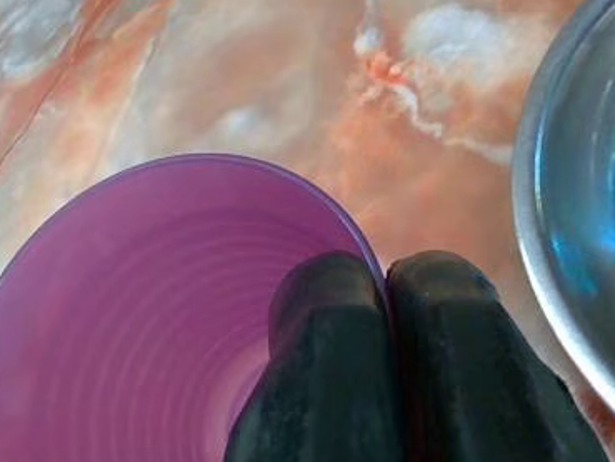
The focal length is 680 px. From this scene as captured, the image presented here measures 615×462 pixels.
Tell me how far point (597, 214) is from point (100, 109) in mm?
235

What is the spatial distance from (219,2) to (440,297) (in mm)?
272

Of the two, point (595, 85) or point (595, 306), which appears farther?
point (595, 85)

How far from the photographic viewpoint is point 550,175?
0.160 meters

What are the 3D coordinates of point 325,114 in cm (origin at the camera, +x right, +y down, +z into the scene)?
(0.7, -4.2, 24.2)

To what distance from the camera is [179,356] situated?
0.159 meters

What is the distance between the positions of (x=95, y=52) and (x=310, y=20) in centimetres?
13.2

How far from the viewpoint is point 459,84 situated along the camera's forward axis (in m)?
0.221

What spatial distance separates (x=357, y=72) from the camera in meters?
0.247

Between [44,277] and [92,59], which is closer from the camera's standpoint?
[44,277]

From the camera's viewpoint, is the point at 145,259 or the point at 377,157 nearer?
the point at 145,259

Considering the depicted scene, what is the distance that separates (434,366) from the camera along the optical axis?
0.069 m

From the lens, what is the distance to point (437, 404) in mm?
66

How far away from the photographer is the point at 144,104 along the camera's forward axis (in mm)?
302

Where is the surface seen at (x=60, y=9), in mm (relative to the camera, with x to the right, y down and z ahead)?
(-145, -130, 397)

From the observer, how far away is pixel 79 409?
5.64 inches

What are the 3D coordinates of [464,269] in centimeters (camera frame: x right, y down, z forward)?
(2.0, 0.5, 8.8)

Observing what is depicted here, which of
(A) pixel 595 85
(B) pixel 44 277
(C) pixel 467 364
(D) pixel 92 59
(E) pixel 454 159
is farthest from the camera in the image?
(D) pixel 92 59

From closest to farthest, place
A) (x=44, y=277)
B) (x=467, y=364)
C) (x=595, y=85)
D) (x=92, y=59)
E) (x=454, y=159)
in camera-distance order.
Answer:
(x=467, y=364) < (x=44, y=277) < (x=595, y=85) < (x=454, y=159) < (x=92, y=59)

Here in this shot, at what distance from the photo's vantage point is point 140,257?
0.148 metres

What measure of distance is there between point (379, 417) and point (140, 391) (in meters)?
0.104

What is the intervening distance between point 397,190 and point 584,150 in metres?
0.059

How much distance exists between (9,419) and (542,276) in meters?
0.113
